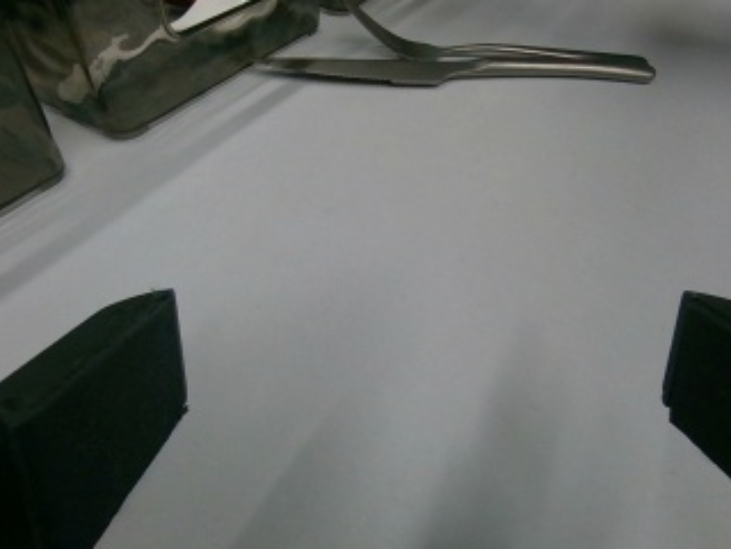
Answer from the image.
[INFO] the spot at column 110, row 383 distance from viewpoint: 2.6 inches
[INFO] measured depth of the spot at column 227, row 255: 6.9 inches
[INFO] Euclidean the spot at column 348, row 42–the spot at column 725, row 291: 9.0 inches
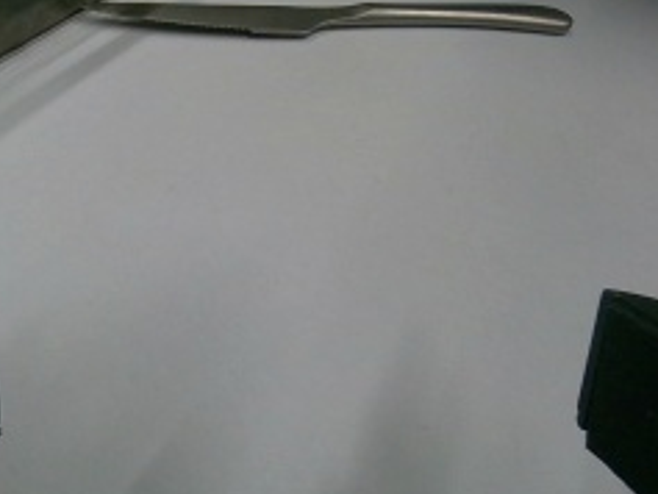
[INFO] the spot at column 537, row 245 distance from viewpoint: 8.2 inches
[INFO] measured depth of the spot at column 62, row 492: 4.7 inches
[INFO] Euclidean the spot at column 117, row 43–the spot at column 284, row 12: 3.0 inches
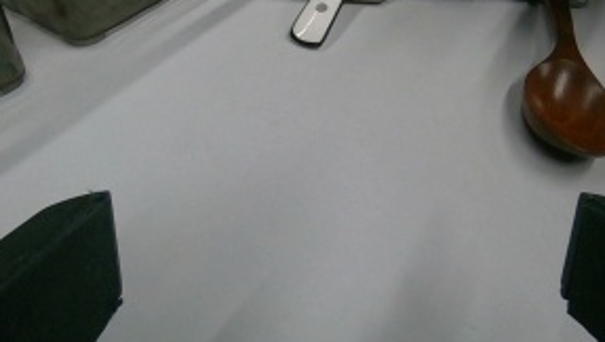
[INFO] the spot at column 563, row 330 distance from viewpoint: 5.7 inches
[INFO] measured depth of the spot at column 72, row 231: 2.9 inches
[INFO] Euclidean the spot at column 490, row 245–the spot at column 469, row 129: 2.3 inches
